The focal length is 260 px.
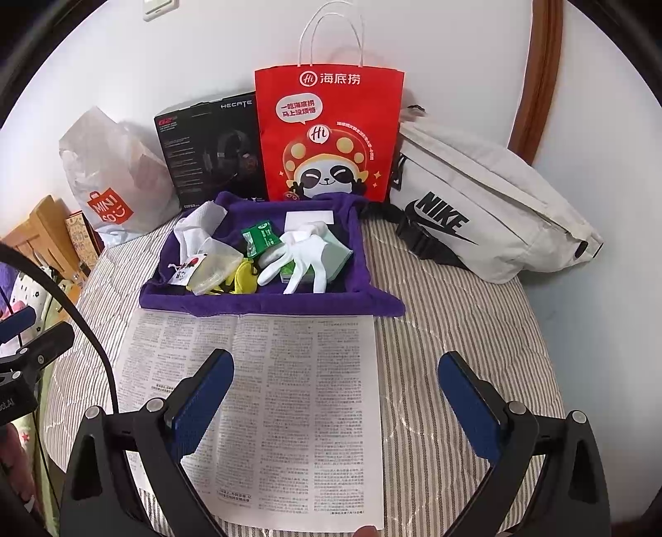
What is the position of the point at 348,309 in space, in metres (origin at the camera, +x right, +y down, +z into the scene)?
(0.016, 0.037, 0.325)

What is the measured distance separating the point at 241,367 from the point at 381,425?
0.586ft

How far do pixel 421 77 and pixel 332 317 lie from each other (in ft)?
1.591

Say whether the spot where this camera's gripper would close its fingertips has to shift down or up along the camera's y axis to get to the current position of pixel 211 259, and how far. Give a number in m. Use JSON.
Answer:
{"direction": "up", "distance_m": 0.067}

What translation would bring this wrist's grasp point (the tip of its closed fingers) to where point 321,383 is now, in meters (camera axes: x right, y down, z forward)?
(-0.018, 0.083, 0.148)

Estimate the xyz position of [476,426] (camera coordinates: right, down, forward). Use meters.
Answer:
(0.049, 0.052, 0.069)

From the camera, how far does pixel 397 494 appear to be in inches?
7.61

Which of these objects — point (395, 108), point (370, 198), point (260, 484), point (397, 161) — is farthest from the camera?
point (370, 198)

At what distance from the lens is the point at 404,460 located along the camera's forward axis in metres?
0.219

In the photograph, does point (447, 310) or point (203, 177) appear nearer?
point (447, 310)

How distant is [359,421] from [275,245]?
26.1 centimetres

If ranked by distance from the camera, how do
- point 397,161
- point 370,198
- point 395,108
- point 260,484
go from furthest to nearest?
point 370,198 > point 397,161 > point 395,108 > point 260,484

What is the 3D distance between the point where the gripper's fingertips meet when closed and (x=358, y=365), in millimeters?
177

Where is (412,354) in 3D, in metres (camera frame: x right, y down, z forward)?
(0.097, 0.094, 0.303)

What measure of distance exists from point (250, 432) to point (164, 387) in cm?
13.5

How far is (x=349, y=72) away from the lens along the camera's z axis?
0.940 ft

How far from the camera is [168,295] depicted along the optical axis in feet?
1.016

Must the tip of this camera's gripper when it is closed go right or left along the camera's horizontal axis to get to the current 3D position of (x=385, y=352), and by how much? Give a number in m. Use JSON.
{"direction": "right", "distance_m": 0.061}

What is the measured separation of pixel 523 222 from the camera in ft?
0.907

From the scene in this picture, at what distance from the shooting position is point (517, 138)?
41.6 centimetres

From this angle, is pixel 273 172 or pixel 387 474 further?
pixel 273 172

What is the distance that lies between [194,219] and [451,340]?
17.28 inches

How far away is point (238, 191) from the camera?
1.513 ft

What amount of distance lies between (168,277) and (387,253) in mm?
366

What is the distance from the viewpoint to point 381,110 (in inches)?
13.05

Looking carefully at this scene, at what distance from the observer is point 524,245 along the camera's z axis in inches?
11.27
